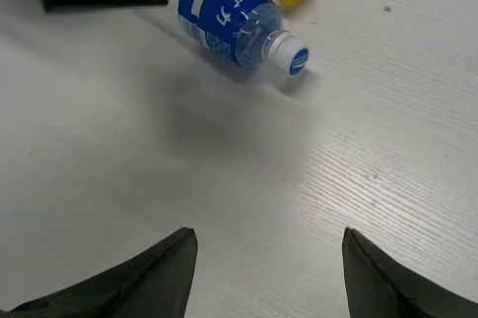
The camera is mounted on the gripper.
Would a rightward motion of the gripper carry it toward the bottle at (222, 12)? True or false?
False.

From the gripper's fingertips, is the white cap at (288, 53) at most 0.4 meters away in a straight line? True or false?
True.

